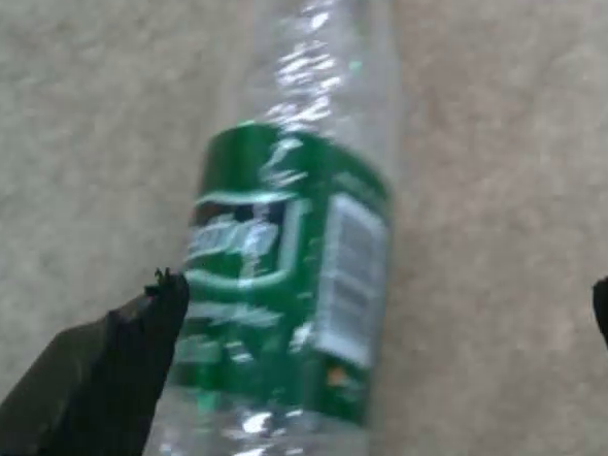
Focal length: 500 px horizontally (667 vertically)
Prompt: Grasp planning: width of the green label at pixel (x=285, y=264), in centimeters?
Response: roughly 5.9 cm

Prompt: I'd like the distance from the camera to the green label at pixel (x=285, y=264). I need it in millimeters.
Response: roughly 138 mm

